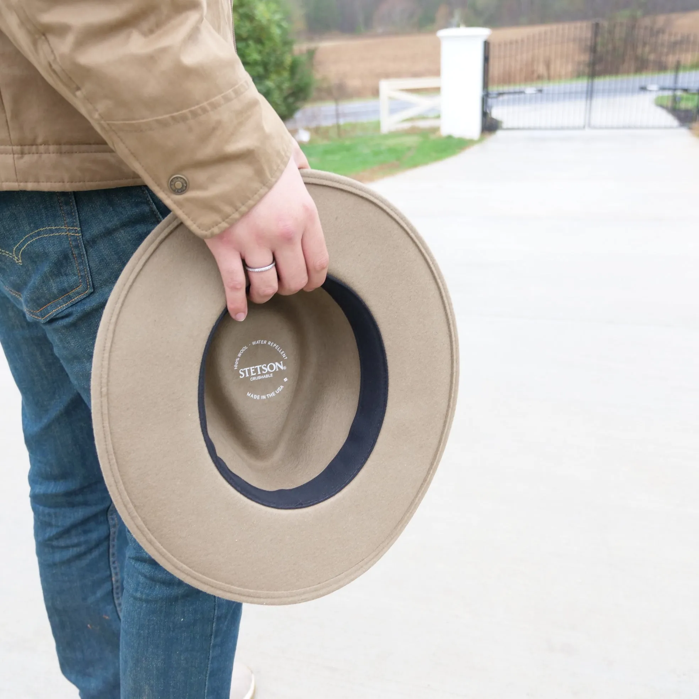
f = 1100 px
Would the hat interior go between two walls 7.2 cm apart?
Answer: no
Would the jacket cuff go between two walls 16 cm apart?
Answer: yes
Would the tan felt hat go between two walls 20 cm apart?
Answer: no
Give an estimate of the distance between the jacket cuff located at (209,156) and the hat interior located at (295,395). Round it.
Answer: 28 cm
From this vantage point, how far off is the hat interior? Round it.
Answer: 103 cm
